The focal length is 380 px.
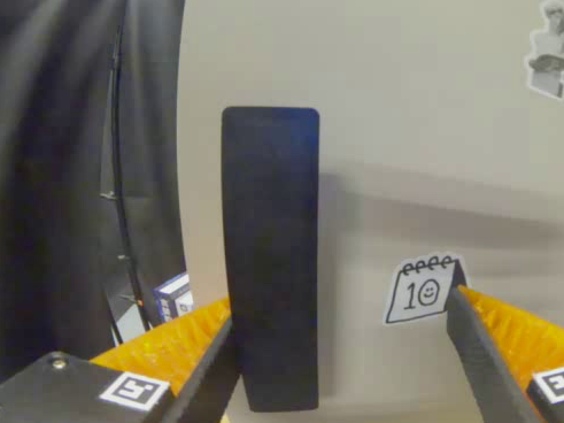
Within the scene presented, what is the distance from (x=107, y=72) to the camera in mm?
838

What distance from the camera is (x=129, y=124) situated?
0.880 m

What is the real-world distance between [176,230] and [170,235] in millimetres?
25

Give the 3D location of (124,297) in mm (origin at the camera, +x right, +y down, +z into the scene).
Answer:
(-482, 309, 1051)

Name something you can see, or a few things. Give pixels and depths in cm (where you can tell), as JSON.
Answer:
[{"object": "white cabinet door", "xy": [438, 101]}, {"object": "small blue-and-white box", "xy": [172, 295], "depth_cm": 64.1}, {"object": "calendar sticker", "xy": [422, 289]}, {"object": "dark strip", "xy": [271, 259]}]

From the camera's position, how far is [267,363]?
0.429ft

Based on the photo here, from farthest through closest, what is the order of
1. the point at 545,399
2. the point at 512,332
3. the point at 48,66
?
the point at 48,66
the point at 512,332
the point at 545,399

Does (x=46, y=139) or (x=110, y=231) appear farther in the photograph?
(x=110, y=231)

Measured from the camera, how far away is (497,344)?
0.097m

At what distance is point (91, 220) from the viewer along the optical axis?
35.99 inches

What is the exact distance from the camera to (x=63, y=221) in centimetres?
85.1

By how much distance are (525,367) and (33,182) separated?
3.160ft

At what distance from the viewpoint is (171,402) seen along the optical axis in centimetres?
8.1

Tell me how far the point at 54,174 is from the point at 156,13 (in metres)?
0.519

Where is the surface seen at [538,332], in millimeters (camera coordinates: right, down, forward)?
(78, 50, 96)

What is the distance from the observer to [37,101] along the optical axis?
714 millimetres

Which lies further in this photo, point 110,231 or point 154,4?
point 110,231

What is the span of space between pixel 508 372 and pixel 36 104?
95.7cm
